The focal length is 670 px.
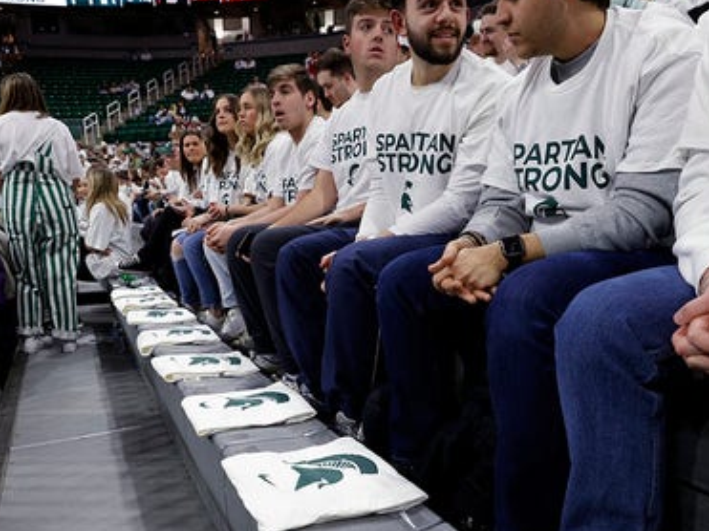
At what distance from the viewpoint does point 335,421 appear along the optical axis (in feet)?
5.81

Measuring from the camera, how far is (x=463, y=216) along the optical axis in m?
1.73

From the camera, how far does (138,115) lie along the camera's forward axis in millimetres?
19830

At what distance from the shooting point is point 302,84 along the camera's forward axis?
3.25 meters

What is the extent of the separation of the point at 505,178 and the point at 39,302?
3507 mm

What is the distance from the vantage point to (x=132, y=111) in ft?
65.4

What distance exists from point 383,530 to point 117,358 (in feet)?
10.9

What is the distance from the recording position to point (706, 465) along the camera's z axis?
855mm

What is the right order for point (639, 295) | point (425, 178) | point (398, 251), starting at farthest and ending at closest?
point (425, 178)
point (398, 251)
point (639, 295)

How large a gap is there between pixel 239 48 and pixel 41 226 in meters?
19.5

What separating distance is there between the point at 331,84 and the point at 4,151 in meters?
1.86

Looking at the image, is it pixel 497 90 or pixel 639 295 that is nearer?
pixel 639 295

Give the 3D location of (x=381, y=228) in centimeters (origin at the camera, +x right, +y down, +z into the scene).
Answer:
(8, -11, 200)

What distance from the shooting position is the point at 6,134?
3814 mm

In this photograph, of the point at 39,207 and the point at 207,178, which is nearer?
the point at 39,207

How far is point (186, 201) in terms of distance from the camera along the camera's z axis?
17.8ft

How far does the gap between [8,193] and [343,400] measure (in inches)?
118

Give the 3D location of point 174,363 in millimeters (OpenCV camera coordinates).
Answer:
(-563, 311, 2151)

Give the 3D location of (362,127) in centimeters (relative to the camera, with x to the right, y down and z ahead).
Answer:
(3, -49, 237)

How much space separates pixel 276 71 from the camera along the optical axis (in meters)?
3.21

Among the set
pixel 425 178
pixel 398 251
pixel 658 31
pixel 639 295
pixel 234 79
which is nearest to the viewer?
pixel 639 295

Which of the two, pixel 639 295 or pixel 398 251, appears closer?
pixel 639 295

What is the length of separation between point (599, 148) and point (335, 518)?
2.73 feet
